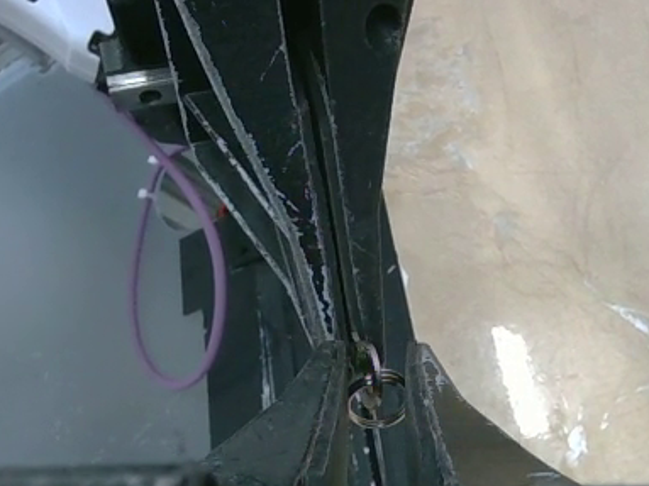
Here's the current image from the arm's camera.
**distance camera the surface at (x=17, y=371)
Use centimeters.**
~57.2 centimeters

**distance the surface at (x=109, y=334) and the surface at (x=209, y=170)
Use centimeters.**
~38.0 centimeters

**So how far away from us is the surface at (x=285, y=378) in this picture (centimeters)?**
~42.2 centimeters

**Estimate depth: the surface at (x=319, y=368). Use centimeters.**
~12.1 centimeters

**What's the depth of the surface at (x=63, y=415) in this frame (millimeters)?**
~519 millimeters

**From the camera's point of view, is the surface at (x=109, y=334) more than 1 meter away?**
No

